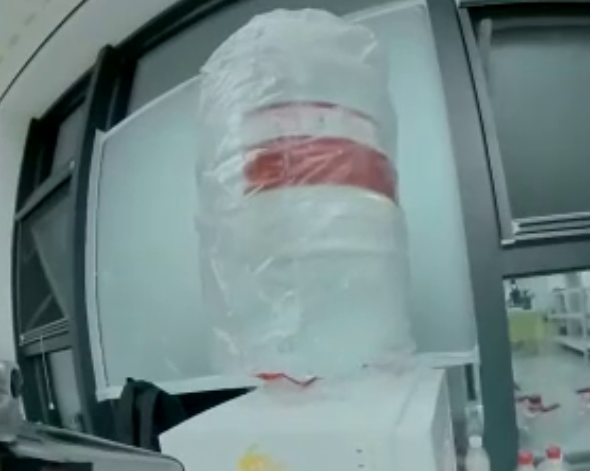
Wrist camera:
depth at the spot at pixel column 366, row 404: 28.1 centimetres.
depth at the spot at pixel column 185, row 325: 123.6 centimetres.
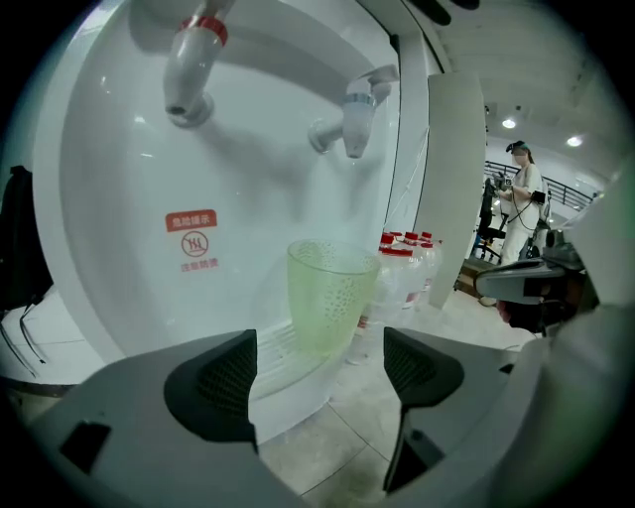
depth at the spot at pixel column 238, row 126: 7.6 centimetres.
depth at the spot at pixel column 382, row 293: 44.1 centimetres.
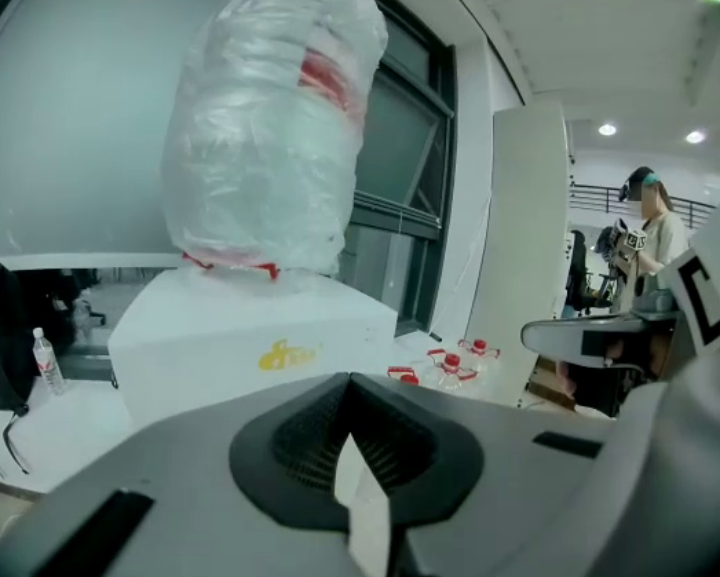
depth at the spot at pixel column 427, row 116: 108.2 centimetres.
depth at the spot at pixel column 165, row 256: 52.5 centimetres.
